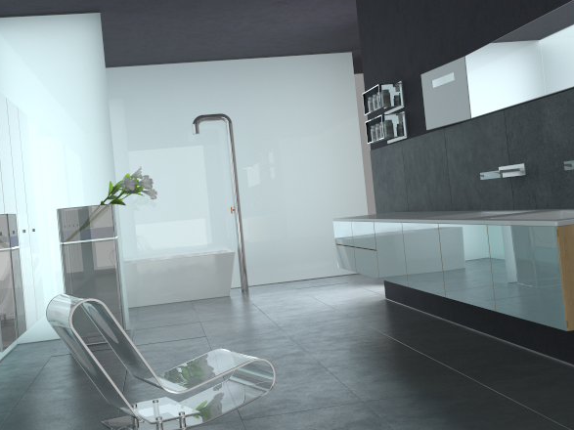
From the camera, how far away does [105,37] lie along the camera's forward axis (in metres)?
11.8

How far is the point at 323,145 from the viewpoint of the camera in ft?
47.9

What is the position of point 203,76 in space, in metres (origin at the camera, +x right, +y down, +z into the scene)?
(-1.37, -2.28, 14.30)

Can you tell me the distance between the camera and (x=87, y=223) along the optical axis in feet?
31.2

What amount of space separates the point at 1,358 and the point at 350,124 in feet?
24.5

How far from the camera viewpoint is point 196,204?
14.3 m

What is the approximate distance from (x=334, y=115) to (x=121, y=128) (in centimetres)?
353

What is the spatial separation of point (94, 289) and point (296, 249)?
18.0 ft

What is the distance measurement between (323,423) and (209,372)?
2.84 ft

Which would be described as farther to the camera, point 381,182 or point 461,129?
point 381,182

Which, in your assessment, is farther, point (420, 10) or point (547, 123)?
point (420, 10)

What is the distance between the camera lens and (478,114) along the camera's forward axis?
277 inches

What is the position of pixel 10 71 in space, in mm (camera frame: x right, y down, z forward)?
(-3193, -1659, 10147)

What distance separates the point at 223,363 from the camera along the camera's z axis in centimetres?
572

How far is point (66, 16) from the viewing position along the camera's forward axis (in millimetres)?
10237

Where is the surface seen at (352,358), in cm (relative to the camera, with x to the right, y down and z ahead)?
(54, 116, 709)

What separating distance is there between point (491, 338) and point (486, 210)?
1097mm

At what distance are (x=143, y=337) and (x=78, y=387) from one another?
250 cm

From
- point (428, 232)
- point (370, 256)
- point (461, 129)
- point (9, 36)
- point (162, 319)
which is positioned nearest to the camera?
point (428, 232)

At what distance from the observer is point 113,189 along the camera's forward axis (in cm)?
943

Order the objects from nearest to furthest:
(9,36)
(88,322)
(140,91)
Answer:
(88,322) → (9,36) → (140,91)

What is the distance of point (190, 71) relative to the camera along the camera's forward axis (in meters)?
14.3

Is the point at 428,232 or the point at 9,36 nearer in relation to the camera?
the point at 428,232
